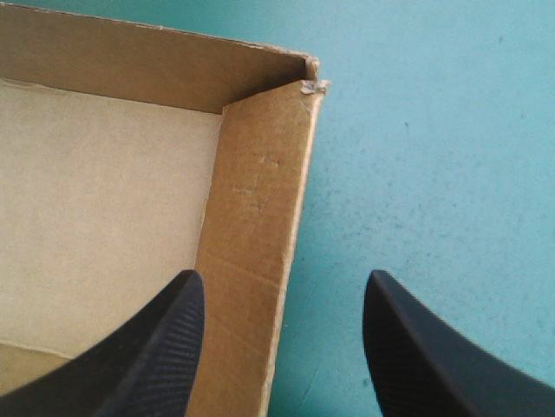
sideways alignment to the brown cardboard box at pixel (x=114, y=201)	10.7 cm left
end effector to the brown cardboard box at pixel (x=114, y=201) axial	15.4 cm
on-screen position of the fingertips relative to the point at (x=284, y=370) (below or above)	above
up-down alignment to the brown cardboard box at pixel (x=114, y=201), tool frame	3.3 cm down
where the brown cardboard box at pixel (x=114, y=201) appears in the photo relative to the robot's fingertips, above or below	above
